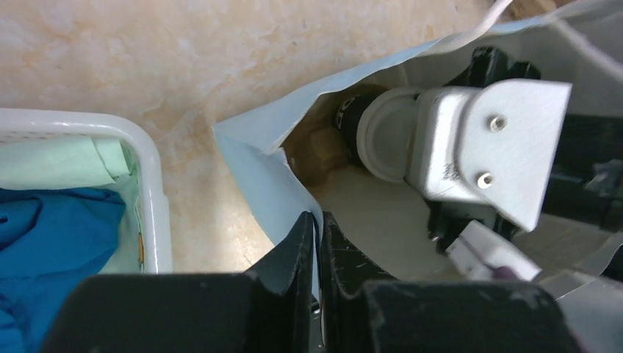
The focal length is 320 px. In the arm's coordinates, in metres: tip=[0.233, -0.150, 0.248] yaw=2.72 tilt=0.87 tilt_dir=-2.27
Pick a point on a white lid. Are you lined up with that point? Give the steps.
White lid: pixel (390, 115)
Going straight down, the gripper lands at: (254, 185)
Error right in the picture ≈ 0.092 m
Error up in the picture ≈ 0.064 m
Picture right, in the arm's axes = (cos(yaw), sin(yaw)) = (cos(2.72), sin(2.72)) = (-0.912, 0.409)
Picture up, in the arm's axes = (-sin(yaw), cos(yaw)) = (-0.409, -0.912)
Move = error right · picture right + error up · picture up = 0.092 · (-0.912, 0.409) + 0.064 · (-0.409, -0.912) = (-0.110, -0.021) m
Goal = tip + move = (0.233, -0.150) + (-0.110, -0.021) = (0.123, -0.171) m
Distance to move = √((-0.110)² + (-0.021)²) = 0.112 m
Lined up (within 0.02 m)? 0.112 ≥ 0.02, so no
